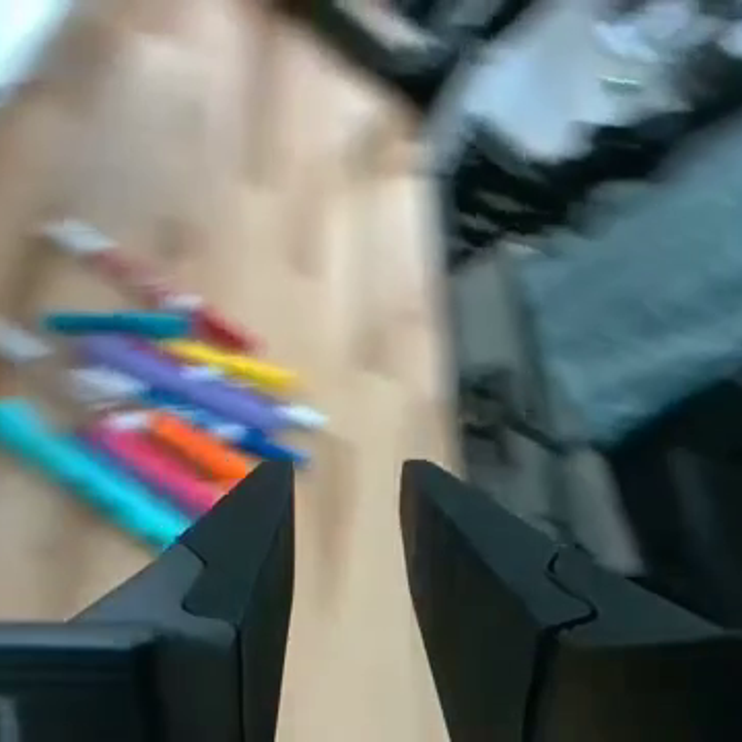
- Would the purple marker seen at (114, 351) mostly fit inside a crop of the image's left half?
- Yes.
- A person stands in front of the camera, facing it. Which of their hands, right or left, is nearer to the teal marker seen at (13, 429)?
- Right.
